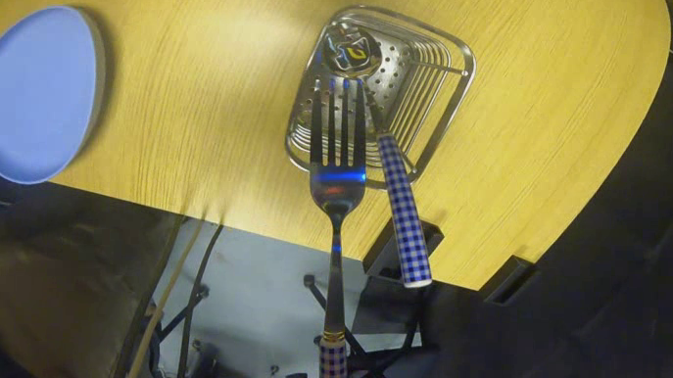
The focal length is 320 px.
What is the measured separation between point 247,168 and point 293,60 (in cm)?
12.0

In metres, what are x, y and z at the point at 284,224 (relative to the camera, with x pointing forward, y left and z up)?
(0.324, 0.053, -0.041)

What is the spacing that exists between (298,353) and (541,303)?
4.931 feet

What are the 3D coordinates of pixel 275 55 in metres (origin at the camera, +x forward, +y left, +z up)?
(0.238, 0.047, 0.128)

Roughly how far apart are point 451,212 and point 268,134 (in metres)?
0.209

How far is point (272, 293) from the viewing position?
54.36 inches

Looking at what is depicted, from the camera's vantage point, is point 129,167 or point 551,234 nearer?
point 129,167

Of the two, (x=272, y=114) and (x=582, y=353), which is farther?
(x=582, y=353)

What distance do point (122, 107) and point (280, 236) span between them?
223 mm

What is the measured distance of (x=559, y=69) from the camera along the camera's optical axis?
0.803 ft

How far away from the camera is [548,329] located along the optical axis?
2.051 ft

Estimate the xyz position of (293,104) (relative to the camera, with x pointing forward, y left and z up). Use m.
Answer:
(0.252, 0.034, 0.080)

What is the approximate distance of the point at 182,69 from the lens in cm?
23.3

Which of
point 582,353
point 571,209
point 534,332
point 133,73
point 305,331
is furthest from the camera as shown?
point 305,331

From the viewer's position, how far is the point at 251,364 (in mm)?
1769

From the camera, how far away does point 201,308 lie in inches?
56.32

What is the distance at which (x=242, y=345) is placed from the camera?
5.318ft

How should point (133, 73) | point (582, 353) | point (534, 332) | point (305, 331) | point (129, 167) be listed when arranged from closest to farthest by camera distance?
point (133, 73) → point (129, 167) → point (582, 353) → point (534, 332) → point (305, 331)

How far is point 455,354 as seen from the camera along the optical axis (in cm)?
91.9

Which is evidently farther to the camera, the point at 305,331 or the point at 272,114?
the point at 305,331

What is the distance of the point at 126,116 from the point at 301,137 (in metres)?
0.166

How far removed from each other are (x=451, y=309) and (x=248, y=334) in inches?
44.83

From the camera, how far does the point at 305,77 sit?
0.234 m
